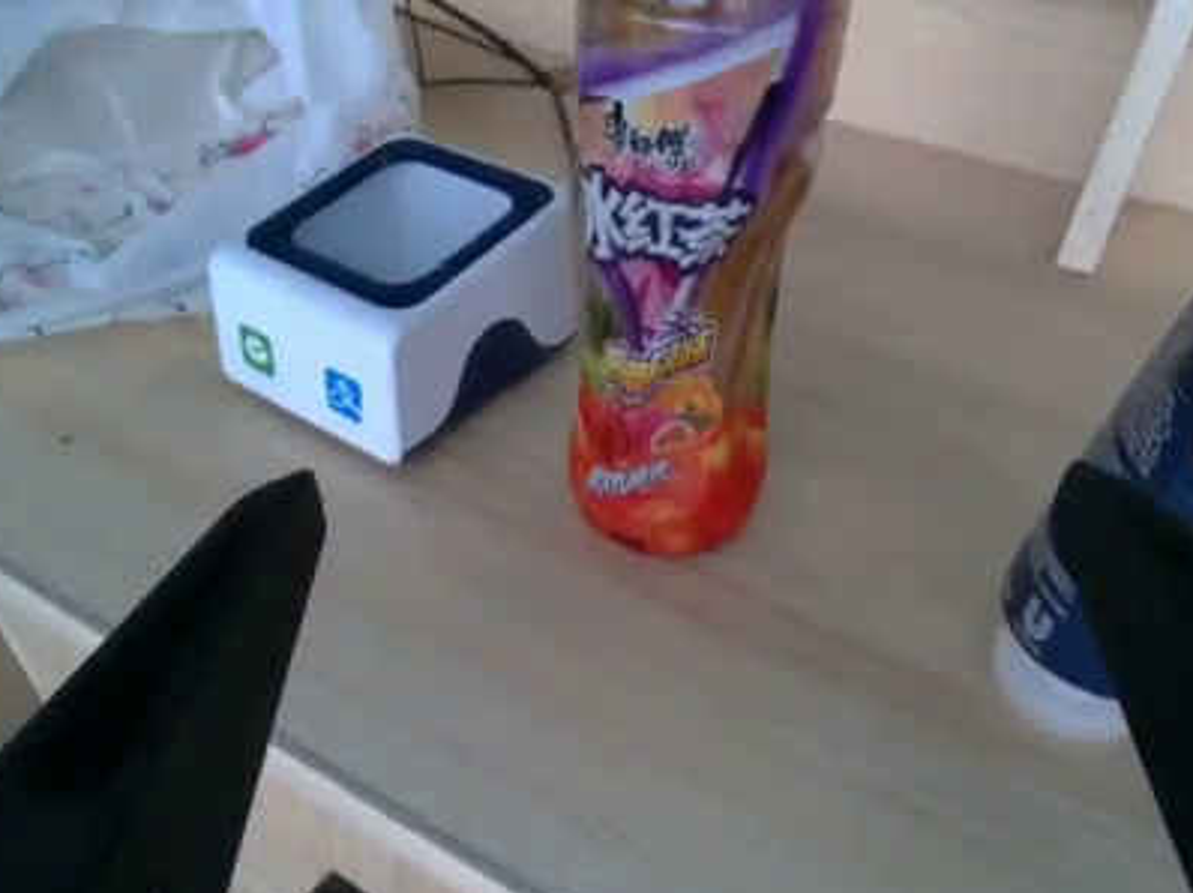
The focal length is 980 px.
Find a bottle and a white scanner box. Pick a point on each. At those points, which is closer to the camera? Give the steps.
Bottle: pixel (708, 73), depth: about 21.3 cm
White scanner box: pixel (397, 289), depth: about 33.3 cm
Compare the depths: 21.3 < 33.3
Closer to the camera: bottle
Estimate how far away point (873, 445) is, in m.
0.372
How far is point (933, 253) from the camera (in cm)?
47.2
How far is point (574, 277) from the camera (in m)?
0.392
